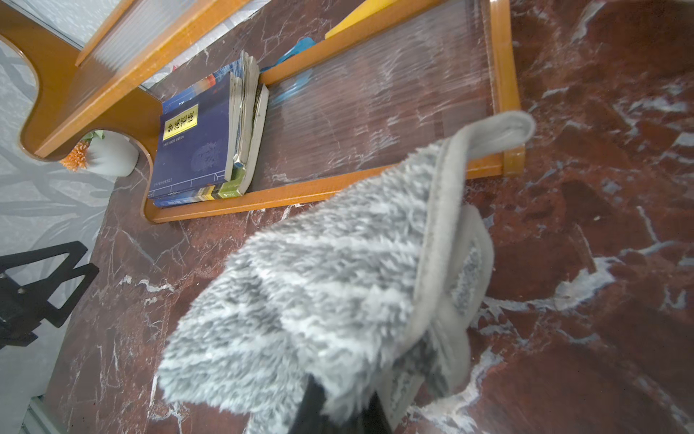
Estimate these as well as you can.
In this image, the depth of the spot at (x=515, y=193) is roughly 173 mm.
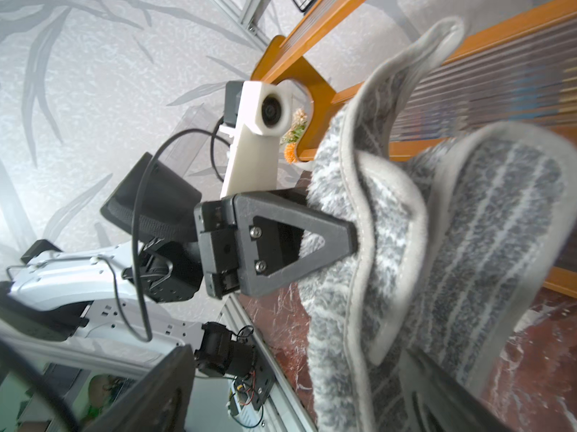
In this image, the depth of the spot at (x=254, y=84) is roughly 165 mm.
